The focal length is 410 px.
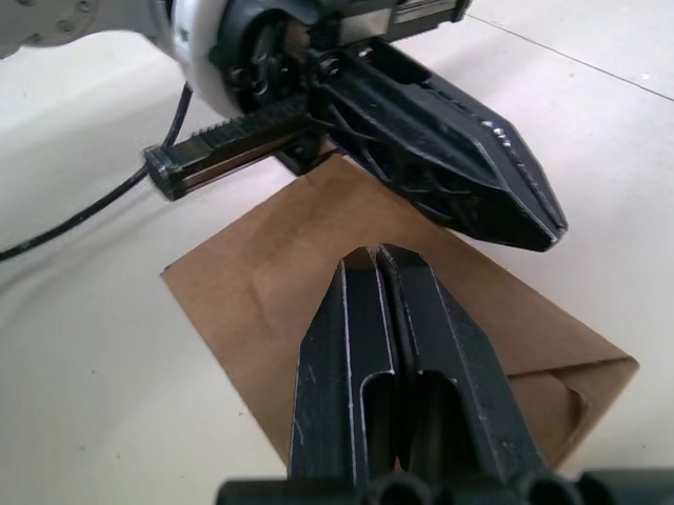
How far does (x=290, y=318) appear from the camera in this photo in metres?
0.11

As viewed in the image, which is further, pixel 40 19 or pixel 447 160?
pixel 40 19

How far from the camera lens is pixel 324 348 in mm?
67

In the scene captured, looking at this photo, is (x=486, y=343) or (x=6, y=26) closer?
(x=486, y=343)

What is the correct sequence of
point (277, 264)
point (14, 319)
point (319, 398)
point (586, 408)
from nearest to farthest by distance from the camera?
point (319, 398) < point (586, 408) < point (277, 264) < point (14, 319)

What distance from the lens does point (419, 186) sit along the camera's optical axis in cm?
10.8

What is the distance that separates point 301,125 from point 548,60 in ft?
0.72

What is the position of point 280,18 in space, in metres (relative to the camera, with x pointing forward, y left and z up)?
(0.106, 0.015, 0.061)

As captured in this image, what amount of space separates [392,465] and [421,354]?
18 mm

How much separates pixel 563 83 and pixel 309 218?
20.9 centimetres

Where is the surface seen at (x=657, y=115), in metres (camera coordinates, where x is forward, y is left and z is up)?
(0.219, -0.170, 0.075)

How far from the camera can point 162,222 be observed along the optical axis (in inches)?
8.68

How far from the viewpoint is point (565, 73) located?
0.25 m

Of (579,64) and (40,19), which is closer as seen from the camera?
(40,19)

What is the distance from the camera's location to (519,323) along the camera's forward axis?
97 mm

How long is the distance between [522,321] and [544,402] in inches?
0.77

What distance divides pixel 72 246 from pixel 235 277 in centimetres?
15.3

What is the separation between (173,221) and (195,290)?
0.380ft

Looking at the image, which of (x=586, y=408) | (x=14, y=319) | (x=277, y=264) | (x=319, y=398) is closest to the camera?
(x=319, y=398)

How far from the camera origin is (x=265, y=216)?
5.10 inches

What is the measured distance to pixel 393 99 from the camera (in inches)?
4.17

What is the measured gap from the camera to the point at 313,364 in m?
0.07

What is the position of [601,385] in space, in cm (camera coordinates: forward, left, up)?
(8.5, -5.4, -2.7)
